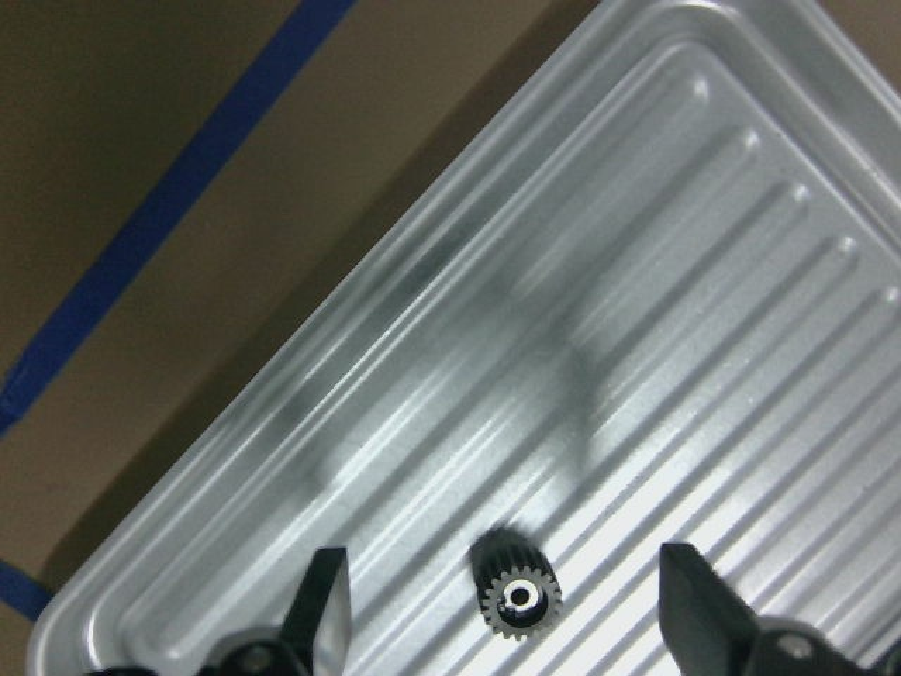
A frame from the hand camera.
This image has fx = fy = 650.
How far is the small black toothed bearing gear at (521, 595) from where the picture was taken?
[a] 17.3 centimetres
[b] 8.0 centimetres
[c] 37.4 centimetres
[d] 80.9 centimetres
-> a
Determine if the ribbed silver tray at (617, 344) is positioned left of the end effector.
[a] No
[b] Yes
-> a
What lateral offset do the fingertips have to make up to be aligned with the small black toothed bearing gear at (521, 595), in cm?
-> 0.6 centimetres to the right
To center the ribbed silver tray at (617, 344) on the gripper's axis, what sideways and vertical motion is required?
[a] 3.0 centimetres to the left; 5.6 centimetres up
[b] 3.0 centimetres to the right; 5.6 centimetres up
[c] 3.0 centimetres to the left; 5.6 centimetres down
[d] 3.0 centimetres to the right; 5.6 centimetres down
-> b
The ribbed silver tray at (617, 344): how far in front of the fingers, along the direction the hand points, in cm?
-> 1.4 centimetres
